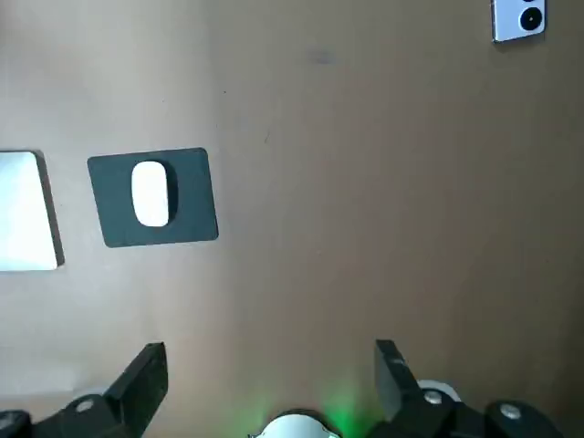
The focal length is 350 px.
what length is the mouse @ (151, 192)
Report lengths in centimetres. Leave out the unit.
11

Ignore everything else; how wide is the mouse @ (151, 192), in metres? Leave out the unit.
0.06

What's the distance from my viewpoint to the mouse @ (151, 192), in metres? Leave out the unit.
0.60

